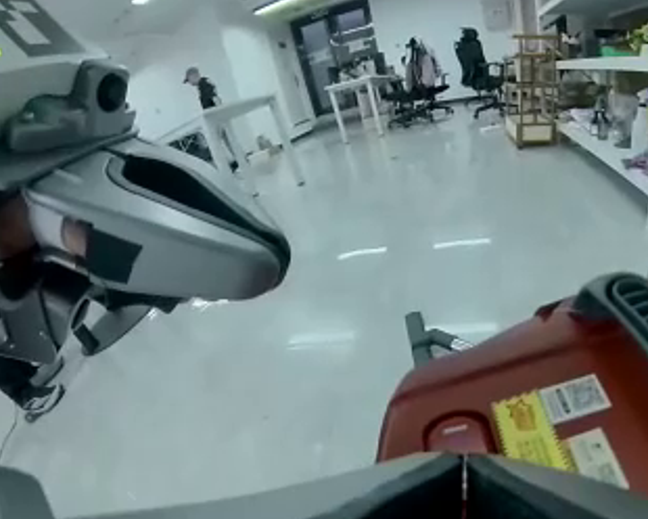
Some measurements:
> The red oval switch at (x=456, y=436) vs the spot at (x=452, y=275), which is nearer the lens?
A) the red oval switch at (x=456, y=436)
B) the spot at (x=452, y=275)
A
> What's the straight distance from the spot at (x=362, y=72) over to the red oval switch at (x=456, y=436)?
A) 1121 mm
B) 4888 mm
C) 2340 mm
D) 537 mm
B
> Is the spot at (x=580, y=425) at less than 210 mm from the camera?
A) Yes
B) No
A
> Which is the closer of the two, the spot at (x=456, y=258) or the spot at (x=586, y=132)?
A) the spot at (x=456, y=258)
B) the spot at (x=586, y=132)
A
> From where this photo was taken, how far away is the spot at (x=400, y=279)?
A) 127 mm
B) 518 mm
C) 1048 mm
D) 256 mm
C
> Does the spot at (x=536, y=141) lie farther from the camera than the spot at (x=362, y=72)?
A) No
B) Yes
A
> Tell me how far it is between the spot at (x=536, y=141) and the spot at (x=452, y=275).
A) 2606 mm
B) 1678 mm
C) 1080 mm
B
